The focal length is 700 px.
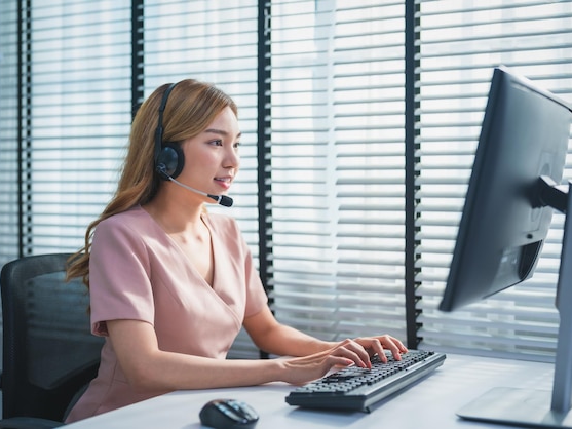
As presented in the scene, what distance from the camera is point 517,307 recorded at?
6.75ft

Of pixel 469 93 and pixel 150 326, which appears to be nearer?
pixel 150 326

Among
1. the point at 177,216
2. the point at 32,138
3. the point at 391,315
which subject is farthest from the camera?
the point at 32,138

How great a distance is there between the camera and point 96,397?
179 centimetres

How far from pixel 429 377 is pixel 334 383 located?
350mm

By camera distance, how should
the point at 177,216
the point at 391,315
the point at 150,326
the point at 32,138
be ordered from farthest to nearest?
the point at 32,138, the point at 391,315, the point at 177,216, the point at 150,326

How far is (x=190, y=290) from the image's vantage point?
178cm

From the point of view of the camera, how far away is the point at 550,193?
4.10 feet

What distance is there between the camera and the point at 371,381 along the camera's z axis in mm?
1366

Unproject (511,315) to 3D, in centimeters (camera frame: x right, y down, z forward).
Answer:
(67, 30, 206)

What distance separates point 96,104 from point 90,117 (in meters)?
0.06

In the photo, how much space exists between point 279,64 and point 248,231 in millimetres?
593

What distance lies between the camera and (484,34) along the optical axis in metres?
2.10

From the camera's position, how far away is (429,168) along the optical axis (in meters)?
2.16

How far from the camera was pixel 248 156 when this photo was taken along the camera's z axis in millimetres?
2483

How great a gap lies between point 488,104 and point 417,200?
114 centimetres

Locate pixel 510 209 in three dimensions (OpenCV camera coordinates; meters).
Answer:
(0.38, -0.01, 1.18)

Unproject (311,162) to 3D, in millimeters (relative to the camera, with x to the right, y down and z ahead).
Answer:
(87, -175, 2369)

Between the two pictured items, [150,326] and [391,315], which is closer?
[150,326]

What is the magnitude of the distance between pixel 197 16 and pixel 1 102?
99 centimetres

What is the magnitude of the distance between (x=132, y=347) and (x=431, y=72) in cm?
125

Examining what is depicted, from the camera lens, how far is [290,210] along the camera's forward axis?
2.41 m

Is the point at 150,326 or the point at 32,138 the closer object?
the point at 150,326
